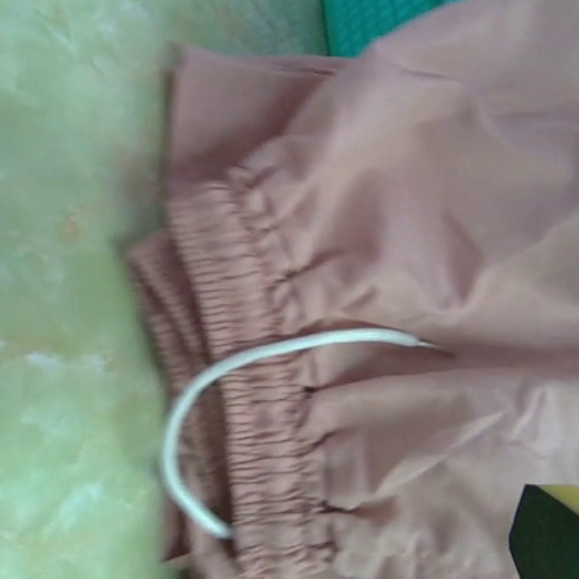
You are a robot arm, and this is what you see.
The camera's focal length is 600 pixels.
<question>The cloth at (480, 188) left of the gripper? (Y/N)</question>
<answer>N</answer>
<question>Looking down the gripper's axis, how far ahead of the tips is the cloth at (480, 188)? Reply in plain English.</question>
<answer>Projected onto the approach axis, the distance from the fingertips to the cloth at (480, 188) comes to 18.2 centimetres.</answer>
